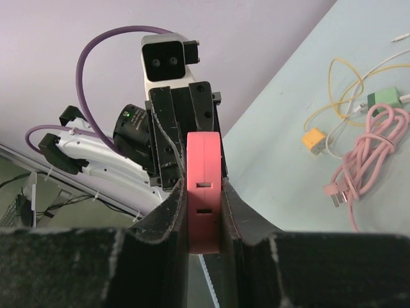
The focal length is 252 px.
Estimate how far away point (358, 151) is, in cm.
40.8
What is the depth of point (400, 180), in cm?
36.5
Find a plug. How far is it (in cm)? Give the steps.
Pixel: (203, 193)
Opposite edges: (203, 131), (205, 253)
Apparent size = sqrt((205 - 203)^2 + (253 - 131)^2) = 122 px
Physical size ≈ 5.9 cm
Depth = focal length * physical size / apparent size = 252 * 5.9 / 122 = 12.2 cm
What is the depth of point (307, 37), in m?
0.789
